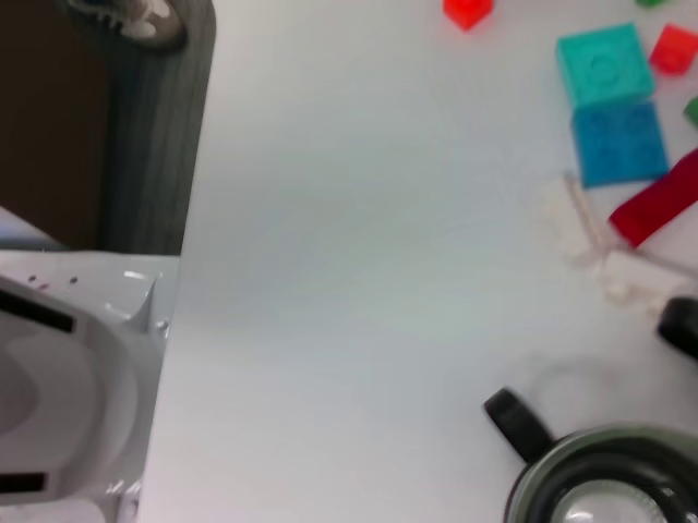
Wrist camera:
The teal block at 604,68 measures 0.033 m across.
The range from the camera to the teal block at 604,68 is 0.270 m.
